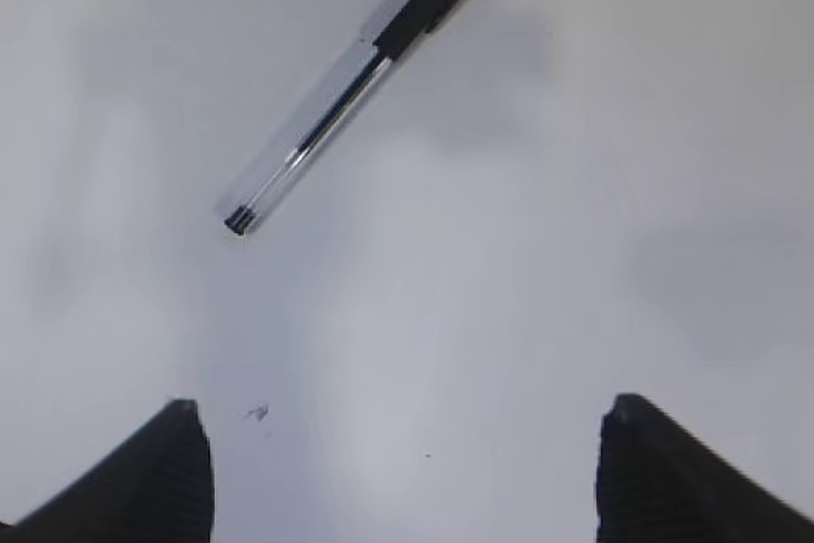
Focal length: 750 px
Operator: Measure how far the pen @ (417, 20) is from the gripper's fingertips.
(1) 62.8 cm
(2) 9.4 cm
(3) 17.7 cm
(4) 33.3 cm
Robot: (3)
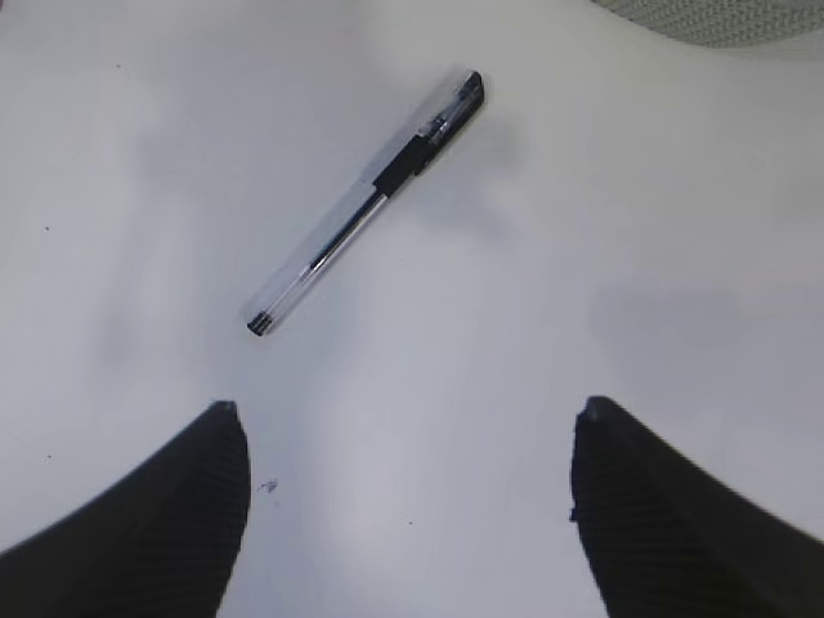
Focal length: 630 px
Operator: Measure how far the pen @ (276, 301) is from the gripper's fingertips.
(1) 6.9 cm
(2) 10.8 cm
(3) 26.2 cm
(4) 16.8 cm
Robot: (4)
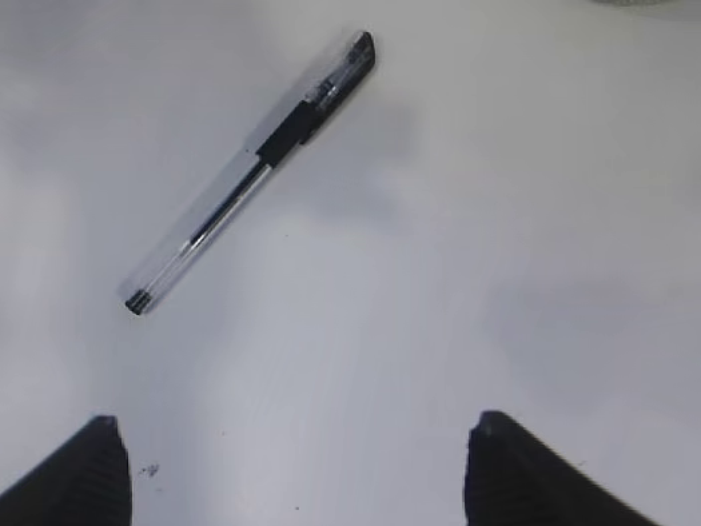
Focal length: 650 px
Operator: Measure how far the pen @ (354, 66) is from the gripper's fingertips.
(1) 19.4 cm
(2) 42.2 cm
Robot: (1)
